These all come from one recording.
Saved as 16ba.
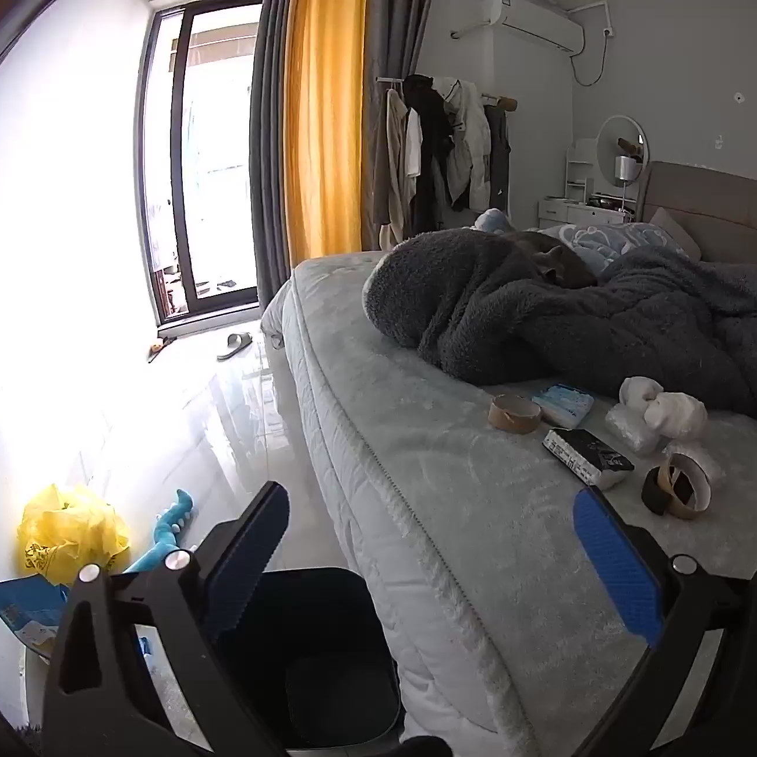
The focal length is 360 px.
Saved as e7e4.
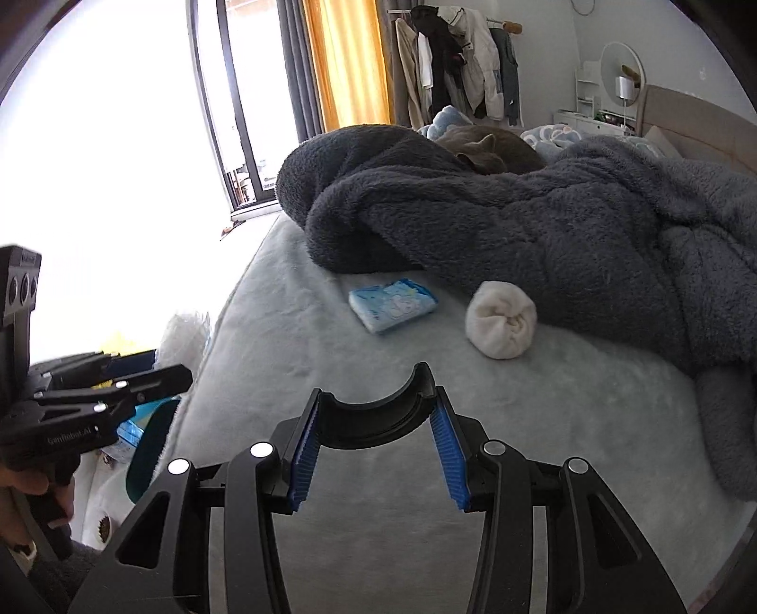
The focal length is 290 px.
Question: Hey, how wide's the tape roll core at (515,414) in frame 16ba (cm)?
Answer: 5.2 cm

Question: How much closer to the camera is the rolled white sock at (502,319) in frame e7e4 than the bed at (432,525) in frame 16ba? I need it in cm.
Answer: 3.7 cm

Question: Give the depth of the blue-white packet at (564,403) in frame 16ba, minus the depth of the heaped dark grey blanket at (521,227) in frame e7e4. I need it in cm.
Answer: 10.8 cm

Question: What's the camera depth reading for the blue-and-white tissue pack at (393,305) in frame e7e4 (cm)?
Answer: 26.8 cm

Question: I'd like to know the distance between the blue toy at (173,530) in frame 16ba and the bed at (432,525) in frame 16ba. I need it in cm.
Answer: 78.3 cm

